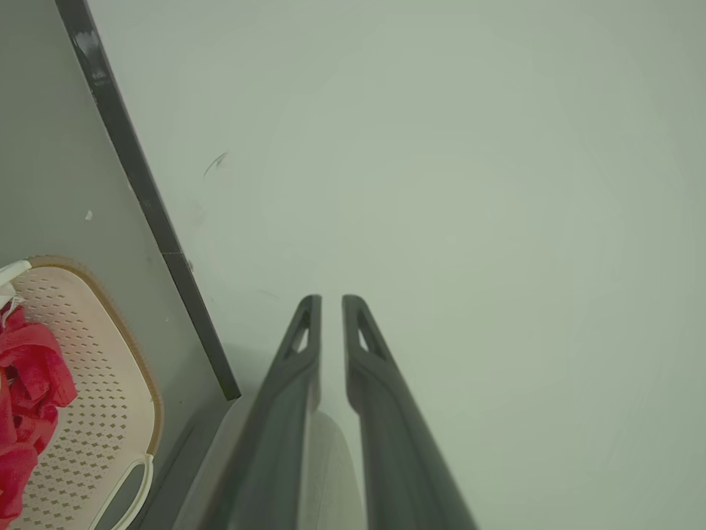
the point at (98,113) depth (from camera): 54.4 centimeters
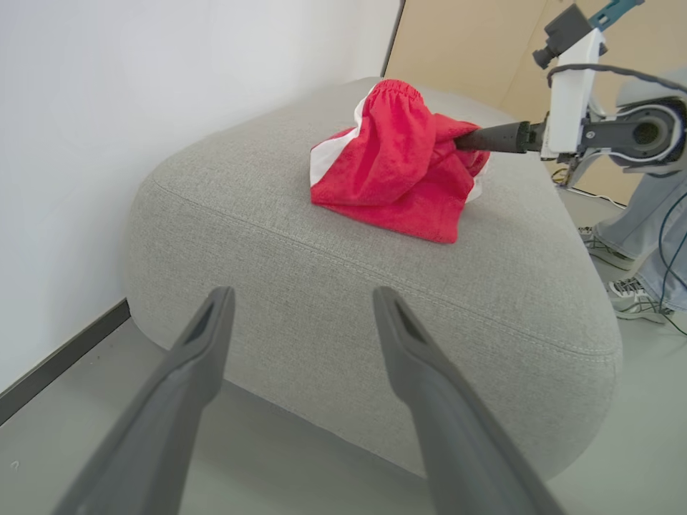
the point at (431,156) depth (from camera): 31.4 centimeters
